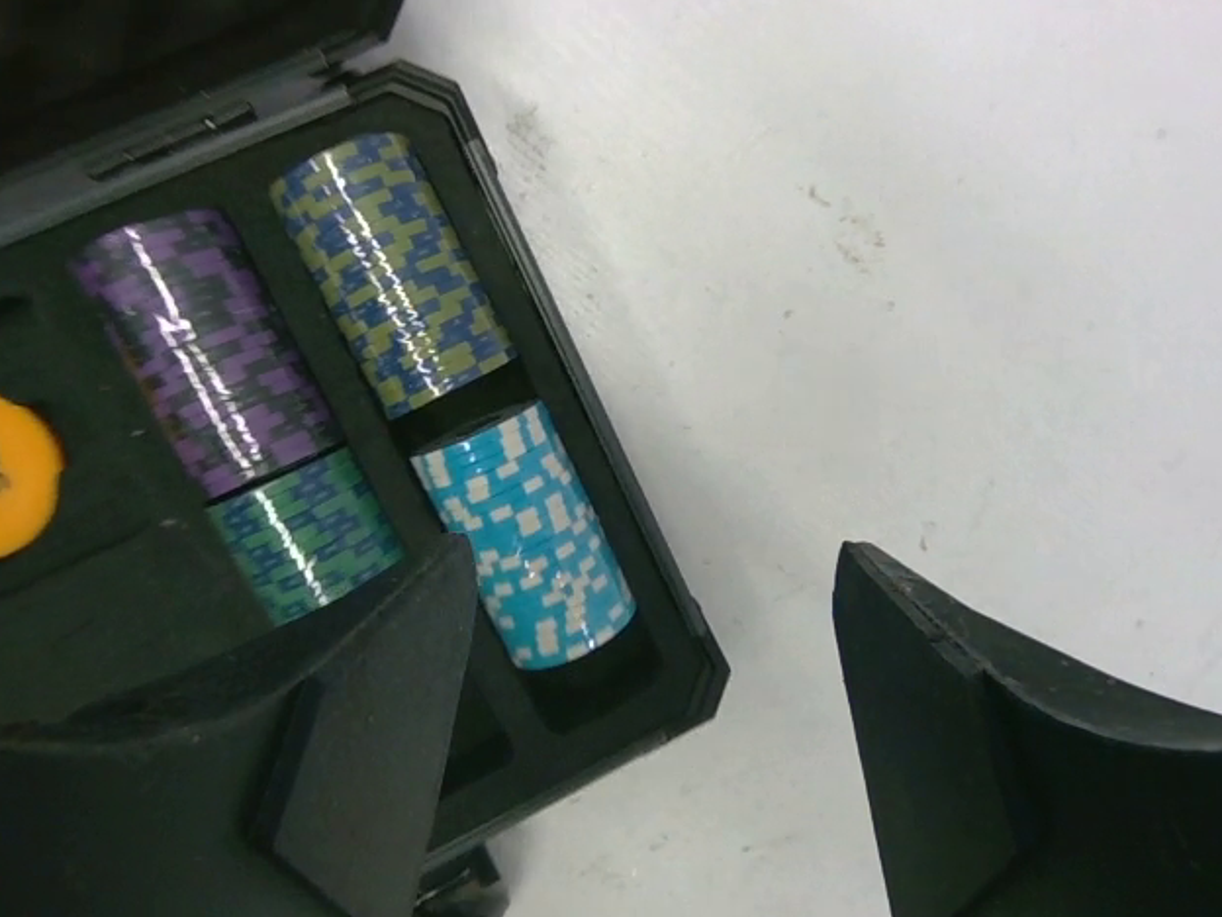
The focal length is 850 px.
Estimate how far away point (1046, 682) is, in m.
0.09
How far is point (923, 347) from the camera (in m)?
0.32
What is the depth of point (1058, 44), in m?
0.31
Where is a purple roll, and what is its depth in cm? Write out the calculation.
Position in the image: (165, 271)
Edges: (139, 223), (271, 472)
Size in pixels = √((271 − 139)² + (472 − 223)²) = 282 px
Physical size ≈ 6.6 cm
Distance = focal length × physical size ÷ size in pixels = 850 × 6.6 ÷ 282 = 19.9 cm
